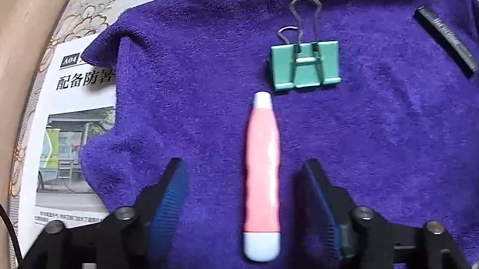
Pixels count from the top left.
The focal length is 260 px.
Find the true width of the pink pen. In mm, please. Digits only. 16
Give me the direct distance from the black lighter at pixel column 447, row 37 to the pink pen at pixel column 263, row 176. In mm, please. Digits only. 195
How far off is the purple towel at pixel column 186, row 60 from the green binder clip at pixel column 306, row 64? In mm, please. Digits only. 72
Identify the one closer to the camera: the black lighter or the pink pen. pink pen
